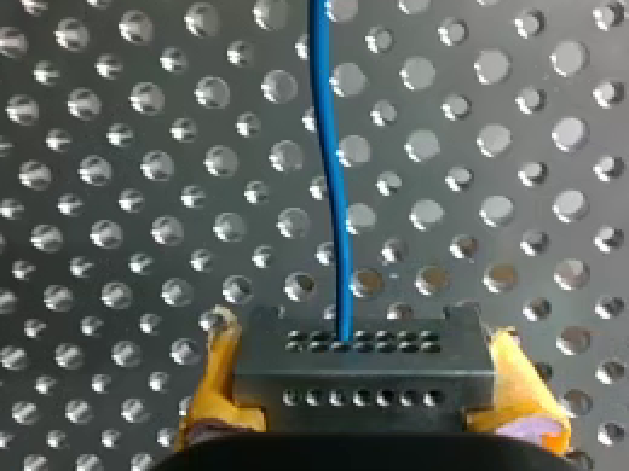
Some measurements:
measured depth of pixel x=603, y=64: 193 millimetres
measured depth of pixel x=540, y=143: 200 millimetres
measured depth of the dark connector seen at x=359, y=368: 114 millimetres
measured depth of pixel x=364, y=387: 114 millimetres
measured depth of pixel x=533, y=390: 116 millimetres
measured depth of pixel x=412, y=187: 210 millimetres
